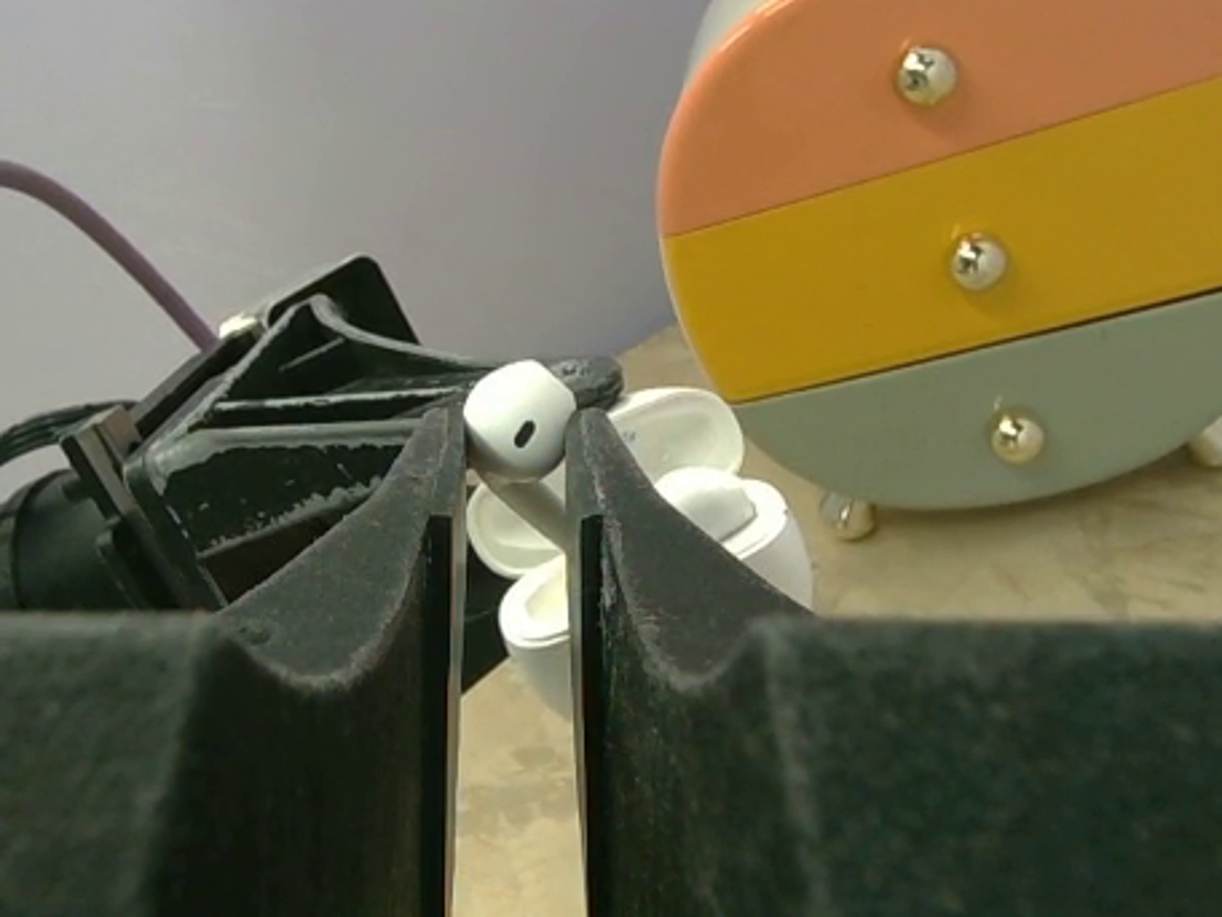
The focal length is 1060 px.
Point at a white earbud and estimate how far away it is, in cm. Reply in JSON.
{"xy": [518, 411], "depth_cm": 14.4}
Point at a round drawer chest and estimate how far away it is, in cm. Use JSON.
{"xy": [987, 186], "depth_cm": 38.0}
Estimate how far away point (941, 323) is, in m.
0.41
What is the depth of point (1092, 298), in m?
0.39
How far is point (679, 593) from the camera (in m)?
0.08
